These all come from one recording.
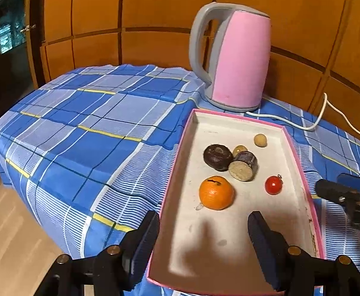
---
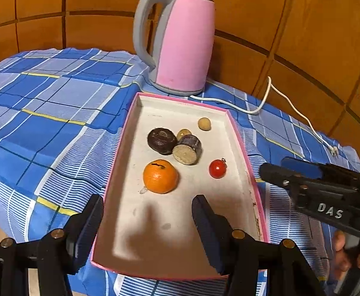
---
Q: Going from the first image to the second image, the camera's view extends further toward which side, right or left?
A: right
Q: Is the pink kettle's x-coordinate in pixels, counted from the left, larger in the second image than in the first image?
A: no
